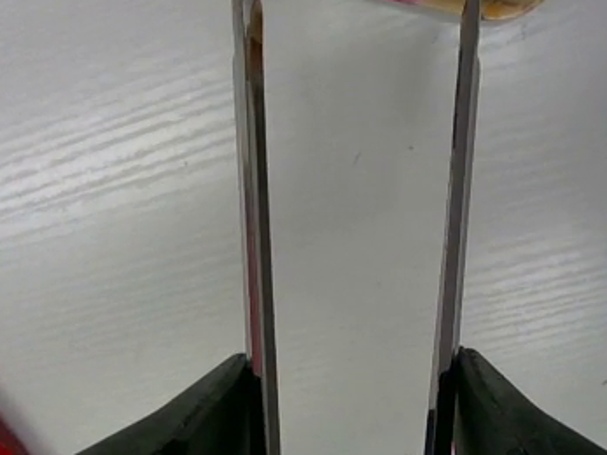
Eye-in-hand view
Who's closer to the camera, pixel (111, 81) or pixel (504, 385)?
pixel (504, 385)
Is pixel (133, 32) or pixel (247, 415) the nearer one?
pixel (247, 415)
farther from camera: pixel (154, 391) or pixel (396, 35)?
pixel (154, 391)
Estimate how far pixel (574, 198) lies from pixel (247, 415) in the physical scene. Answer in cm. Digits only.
16.0
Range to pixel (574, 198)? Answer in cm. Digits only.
24.1
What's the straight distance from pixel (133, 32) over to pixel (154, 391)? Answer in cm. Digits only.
13.7
